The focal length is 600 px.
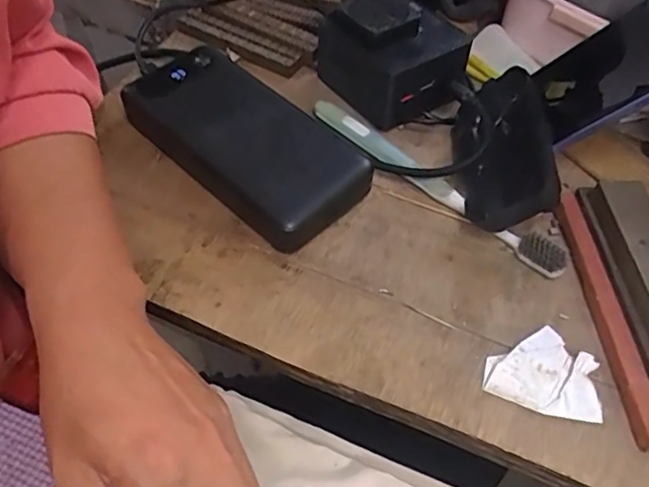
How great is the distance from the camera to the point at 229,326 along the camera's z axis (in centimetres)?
29.8

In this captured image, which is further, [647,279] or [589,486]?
[647,279]

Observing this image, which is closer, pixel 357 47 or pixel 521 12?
pixel 357 47

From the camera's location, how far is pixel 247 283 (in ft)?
1.041

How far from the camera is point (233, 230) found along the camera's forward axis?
33.7cm

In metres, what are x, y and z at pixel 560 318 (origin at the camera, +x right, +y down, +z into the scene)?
(0.124, 0.039, 0.313)

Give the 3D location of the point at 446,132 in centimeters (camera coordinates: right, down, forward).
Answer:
(8.0, -7.3, 39.4)

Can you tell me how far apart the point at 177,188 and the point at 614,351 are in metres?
0.252

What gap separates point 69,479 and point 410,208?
0.736ft

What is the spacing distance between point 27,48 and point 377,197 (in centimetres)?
20.9

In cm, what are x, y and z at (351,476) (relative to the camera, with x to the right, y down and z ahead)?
(1.3, 10.9, 27.8)

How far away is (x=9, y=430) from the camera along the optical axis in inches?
11.42

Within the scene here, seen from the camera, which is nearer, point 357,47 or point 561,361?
point 561,361

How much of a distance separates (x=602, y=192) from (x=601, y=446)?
13.6cm

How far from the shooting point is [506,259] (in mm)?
335

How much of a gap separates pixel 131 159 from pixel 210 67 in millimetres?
77

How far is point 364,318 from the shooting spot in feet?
1.009

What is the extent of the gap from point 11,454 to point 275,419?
0.126 m

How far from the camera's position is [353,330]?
30.3 centimetres

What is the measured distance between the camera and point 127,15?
0.584m

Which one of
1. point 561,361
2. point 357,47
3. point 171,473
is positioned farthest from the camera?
point 357,47

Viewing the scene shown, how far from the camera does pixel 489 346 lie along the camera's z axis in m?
0.301

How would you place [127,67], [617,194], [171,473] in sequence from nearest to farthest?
[171,473] → [617,194] → [127,67]
